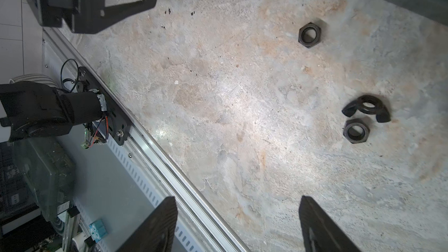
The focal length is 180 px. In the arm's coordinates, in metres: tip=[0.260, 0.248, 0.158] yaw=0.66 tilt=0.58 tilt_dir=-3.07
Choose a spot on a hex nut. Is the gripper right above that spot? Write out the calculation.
Hex nut: at (356, 136)
Spot straight below the gripper: (291, 130)
Offset right in the image ~ 0.066 m
Offset up in the image ~ 0.006 m (as if seen from straight overhead; perspective puts the point's pixel below the landing spot)
Image right, in the arm's axes = (cos(yaw), sin(yaw)) = (cos(0.66), sin(0.66)) = (0.790, 0.613)
Image up, in the arm's axes = (-sin(yaw), cos(yaw)) = (-0.613, 0.790)
Move = offset right * image right + offset up * image up = 0.066 * (0.790, 0.613) + 0.006 * (-0.613, 0.790) = (0.048, 0.045) m
New position = tip + move = (0.260, 0.248) + (0.048, 0.045) = (0.308, 0.293) m
Distance to move = sqrt(0.048**2 + 0.045**2) = 0.066 m
Lined up (within 0.02 m)? 0.066 >= 0.02, so no
